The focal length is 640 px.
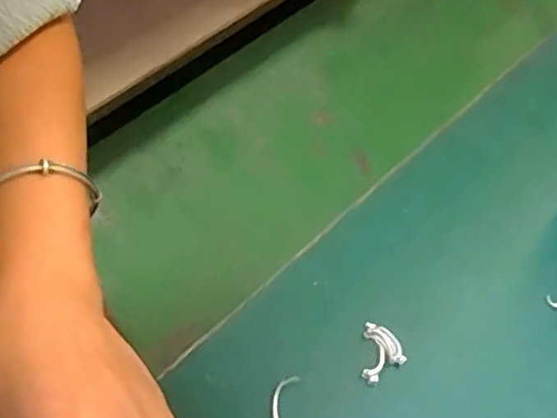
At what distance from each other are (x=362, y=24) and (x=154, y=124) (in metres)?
0.509

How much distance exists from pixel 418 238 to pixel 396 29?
1.116 m

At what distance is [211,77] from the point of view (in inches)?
51.91

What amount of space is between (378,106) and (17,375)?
1.127 m

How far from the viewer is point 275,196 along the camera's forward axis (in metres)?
1.233

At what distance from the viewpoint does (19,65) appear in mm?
332

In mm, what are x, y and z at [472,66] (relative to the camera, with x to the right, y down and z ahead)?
(405, -297, 1338)

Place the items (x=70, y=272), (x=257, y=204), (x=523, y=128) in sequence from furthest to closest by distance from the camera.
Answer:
(x=257, y=204) → (x=523, y=128) → (x=70, y=272)

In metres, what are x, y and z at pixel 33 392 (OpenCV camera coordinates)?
(-0.097, 0.072, 0.248)

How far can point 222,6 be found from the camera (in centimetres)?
114.4

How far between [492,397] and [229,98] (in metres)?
1.052

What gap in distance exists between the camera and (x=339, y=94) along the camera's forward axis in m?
1.315

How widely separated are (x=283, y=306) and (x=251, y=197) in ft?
2.944

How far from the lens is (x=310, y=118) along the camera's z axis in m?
1.291

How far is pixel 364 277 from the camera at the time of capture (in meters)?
0.342

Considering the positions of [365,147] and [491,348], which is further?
[365,147]

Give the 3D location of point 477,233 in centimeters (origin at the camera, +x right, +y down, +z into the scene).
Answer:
(11.1, 1.4, 36.0)

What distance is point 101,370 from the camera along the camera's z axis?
259mm

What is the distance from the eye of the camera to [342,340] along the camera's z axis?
1.074ft

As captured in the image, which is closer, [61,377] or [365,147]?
[61,377]

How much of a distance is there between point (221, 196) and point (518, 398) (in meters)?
0.940

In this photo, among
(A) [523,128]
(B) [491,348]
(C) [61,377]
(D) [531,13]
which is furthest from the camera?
(D) [531,13]

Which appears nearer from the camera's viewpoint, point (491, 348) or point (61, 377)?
point (61, 377)
